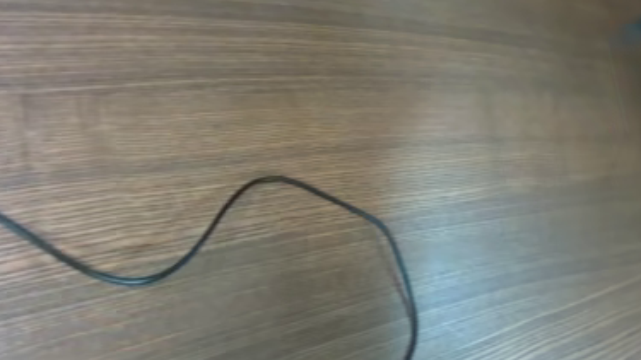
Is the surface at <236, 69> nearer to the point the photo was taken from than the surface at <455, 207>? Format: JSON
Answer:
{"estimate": true}
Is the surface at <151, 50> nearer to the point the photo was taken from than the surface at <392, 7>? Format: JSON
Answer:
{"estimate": true}
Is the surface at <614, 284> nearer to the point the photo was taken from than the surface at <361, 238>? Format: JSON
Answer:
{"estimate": false}
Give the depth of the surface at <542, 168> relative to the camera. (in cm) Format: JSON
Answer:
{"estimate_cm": 53.4}
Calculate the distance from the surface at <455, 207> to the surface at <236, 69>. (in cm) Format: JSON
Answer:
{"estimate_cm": 21.0}
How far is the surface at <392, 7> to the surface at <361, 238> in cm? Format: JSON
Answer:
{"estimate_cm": 20.2}
